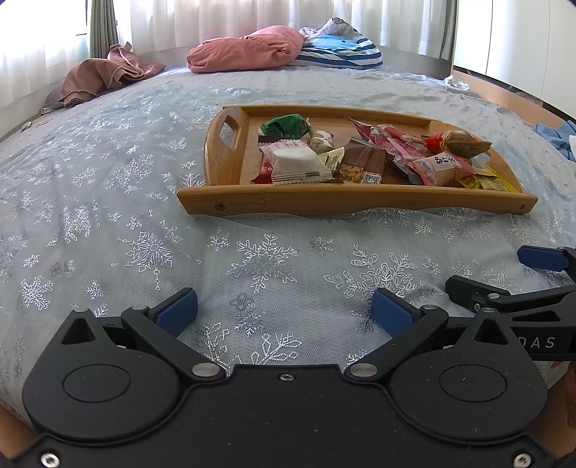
the spot at (x=370, y=64) depth estimate (cm) = 113.3
the spot at (x=229, y=81) vs the spot at (x=257, y=134) depth delta (cm) = 41.9
the spot at (x=355, y=162)/the spot at (x=306, y=260) farther from lens = spot at (x=355, y=162)
the spot at (x=484, y=292) observed depth (cm) = 11.2
